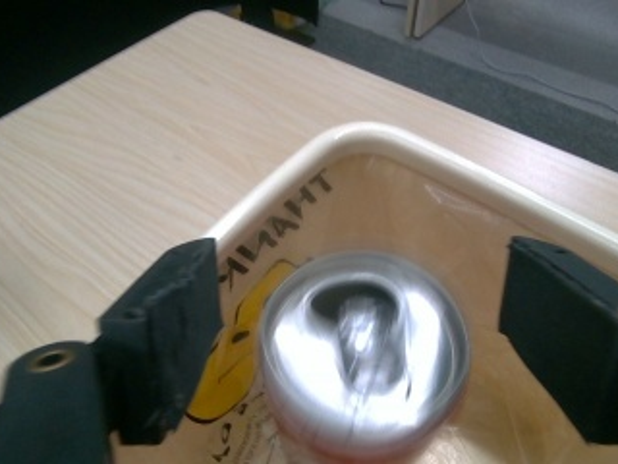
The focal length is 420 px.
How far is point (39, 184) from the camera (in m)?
0.356
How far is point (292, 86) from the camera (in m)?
0.430
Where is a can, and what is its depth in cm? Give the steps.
Location: (364, 343)
Opposite edges: (259, 356), (468, 356)
Apparent size = 468 - 259 = 209 px
Real size ~ 4.9 cm
Depth = focal length * real size / apparent size = 420 * 4.9 / 209 = 9.8 cm
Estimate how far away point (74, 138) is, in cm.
39.1
